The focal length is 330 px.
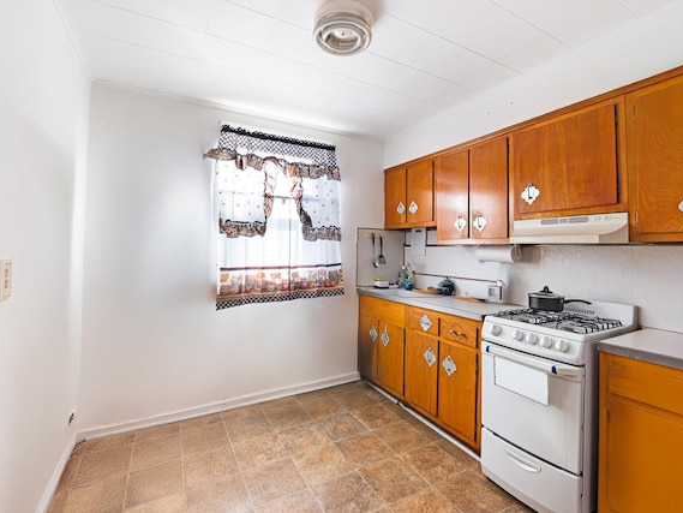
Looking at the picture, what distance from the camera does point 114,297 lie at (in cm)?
237

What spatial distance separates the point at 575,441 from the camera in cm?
153

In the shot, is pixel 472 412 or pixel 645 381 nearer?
pixel 645 381

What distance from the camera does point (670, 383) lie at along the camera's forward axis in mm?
1328

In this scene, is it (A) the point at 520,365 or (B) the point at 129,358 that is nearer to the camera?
(A) the point at 520,365

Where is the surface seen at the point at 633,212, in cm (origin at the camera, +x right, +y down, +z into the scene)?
(148, -23, 167)

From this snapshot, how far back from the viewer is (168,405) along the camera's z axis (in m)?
2.55

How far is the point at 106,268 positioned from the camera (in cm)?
234

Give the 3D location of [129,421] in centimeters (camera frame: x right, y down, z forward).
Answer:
(-156, 121, 242)

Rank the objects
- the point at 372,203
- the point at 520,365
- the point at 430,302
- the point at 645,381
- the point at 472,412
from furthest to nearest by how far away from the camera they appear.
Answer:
the point at 372,203, the point at 430,302, the point at 472,412, the point at 520,365, the point at 645,381

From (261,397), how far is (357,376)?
1003 millimetres

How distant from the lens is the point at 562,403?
158 cm

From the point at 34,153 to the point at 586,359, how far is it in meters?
2.62

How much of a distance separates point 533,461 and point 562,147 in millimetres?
1751

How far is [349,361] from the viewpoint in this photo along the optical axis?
11.1 feet

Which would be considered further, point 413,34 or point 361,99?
point 361,99

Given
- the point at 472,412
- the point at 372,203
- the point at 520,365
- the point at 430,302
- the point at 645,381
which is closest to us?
the point at 645,381

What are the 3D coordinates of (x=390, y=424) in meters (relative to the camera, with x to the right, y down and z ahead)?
(0.38, 1.30, 2.55)

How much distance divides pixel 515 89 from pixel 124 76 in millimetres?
2688

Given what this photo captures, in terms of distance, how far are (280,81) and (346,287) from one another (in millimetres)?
1926

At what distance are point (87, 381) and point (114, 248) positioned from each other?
0.95m

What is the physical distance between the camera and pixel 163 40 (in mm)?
1858

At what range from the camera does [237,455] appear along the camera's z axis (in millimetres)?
2145
